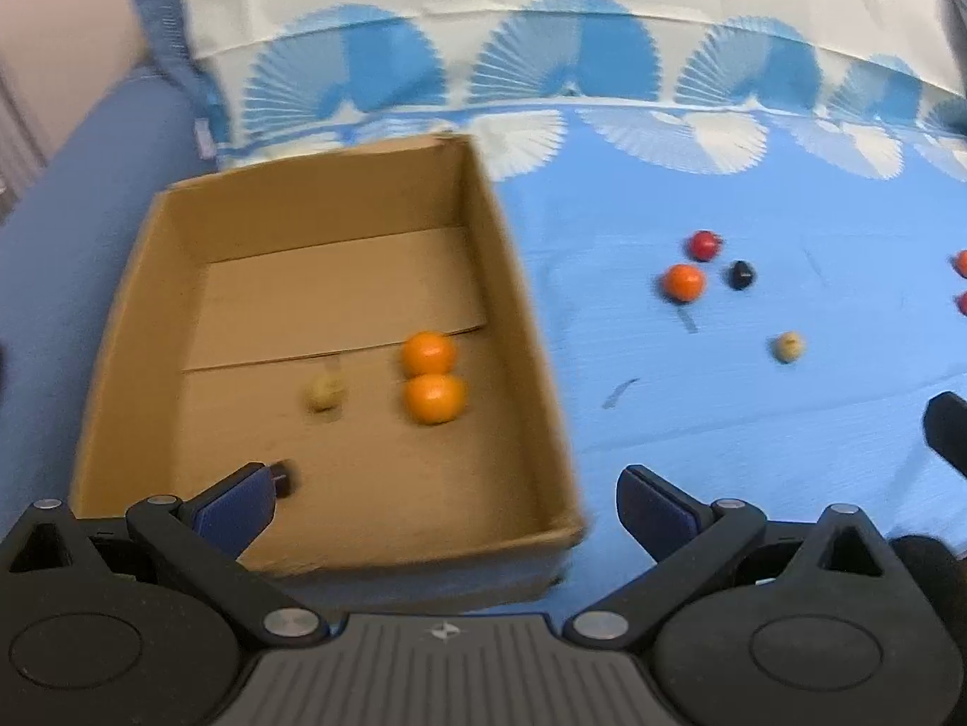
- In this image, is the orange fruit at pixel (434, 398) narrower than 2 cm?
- no
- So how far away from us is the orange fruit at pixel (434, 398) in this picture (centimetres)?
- The orange fruit at pixel (434, 398) has a depth from the camera of 36.1 cm.
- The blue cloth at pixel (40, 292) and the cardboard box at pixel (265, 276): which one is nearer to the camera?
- When the blue cloth at pixel (40, 292) and the cardboard box at pixel (265, 276) are compared by distance to the camera, the closer is the blue cloth.
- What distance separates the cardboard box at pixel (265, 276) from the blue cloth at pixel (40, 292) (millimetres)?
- Straight-line distance, the cardboard box at pixel (265, 276) to the blue cloth at pixel (40, 292): 217 mm.
